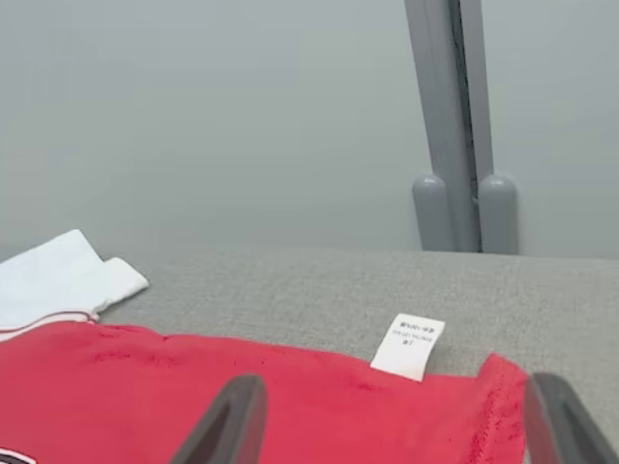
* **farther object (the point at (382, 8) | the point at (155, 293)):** point at (382, 8)
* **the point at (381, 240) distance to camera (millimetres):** 758
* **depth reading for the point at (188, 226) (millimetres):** 865
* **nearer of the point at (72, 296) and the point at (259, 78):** point at (72, 296)
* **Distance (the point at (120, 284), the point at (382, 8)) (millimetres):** 351
